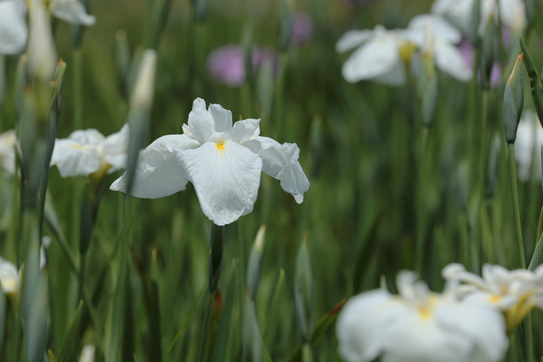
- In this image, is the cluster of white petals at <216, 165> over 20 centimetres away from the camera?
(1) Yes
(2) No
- (1) Yes
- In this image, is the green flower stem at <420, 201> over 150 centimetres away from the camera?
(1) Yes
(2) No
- (2) No
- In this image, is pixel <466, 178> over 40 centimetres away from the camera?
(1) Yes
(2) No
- (1) Yes
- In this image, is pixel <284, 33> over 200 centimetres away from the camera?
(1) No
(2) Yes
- (1) No
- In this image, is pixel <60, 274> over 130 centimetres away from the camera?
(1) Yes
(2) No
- (2) No
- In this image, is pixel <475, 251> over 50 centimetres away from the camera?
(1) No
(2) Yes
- (2) Yes
